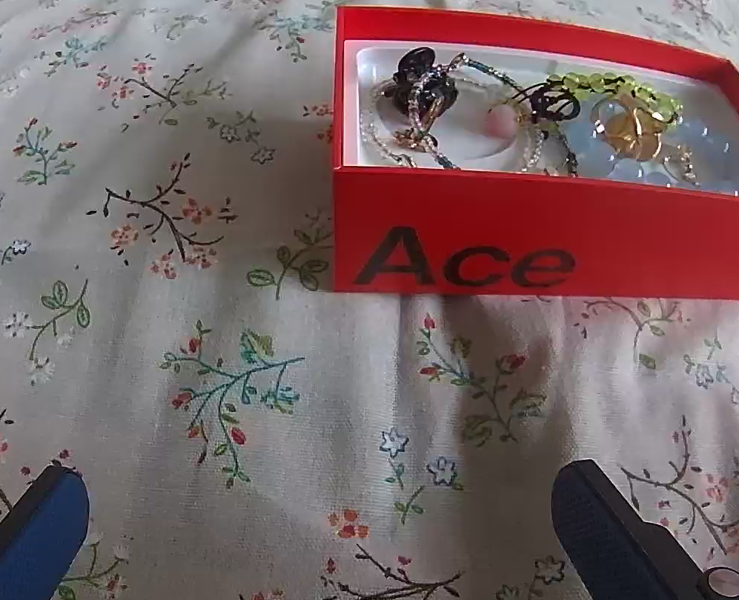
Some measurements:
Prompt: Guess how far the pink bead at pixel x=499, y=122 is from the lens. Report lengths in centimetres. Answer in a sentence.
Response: Its depth is about 18.2 centimetres.

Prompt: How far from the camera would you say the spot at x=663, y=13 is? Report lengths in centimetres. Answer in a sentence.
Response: That's 35.0 centimetres.

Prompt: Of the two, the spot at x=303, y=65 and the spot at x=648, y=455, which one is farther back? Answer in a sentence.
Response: The spot at x=303, y=65 sits farther back.

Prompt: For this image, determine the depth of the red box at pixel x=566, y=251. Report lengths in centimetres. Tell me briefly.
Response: 16.5 centimetres or so.

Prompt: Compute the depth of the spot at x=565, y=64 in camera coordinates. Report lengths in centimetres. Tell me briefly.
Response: 19.6 centimetres or so.

